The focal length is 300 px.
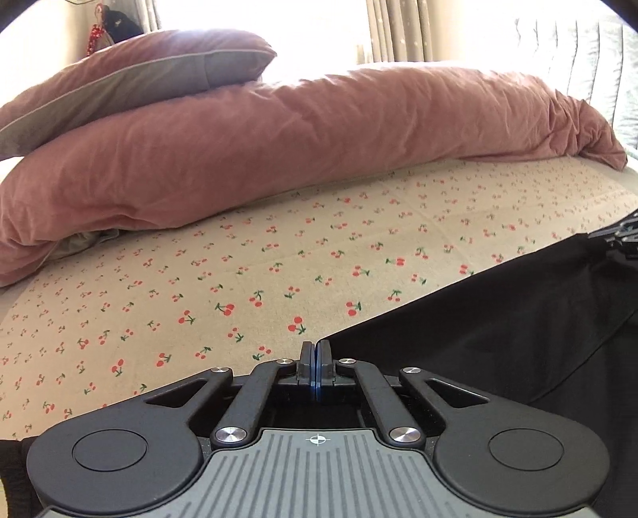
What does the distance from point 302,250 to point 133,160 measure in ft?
0.808

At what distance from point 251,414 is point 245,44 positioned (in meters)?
0.458

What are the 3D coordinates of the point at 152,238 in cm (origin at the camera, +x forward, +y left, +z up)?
(36.0, 22.6, 5.3)

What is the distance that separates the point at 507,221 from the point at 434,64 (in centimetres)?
36.2

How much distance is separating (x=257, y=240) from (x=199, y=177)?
11.4 centimetres

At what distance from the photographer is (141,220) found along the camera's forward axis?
350 mm

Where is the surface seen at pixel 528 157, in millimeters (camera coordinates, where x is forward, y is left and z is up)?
(483, -446, 257)

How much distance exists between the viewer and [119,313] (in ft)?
0.795

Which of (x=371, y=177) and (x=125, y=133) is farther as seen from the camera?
(x=371, y=177)

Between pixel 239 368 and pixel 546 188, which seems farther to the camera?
pixel 546 188

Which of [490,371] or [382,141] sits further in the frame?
[382,141]

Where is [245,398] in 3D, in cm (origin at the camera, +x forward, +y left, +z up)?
(7.7, 2.1, -3.4)

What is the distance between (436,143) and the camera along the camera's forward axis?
1.351ft

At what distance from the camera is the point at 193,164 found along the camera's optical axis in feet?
1.045

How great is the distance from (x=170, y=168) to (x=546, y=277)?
414 millimetres

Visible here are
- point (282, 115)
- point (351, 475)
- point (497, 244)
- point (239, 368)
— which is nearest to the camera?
point (351, 475)

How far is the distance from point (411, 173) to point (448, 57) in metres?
2.159

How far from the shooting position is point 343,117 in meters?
0.347

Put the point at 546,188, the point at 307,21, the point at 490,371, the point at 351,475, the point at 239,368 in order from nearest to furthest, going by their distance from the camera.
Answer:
the point at 351,475 → the point at 490,371 → the point at 239,368 → the point at 546,188 → the point at 307,21

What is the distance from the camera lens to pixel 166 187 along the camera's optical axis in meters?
0.325

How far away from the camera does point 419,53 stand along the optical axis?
1.711m

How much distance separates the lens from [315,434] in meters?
0.062

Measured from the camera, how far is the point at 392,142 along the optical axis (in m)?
0.383
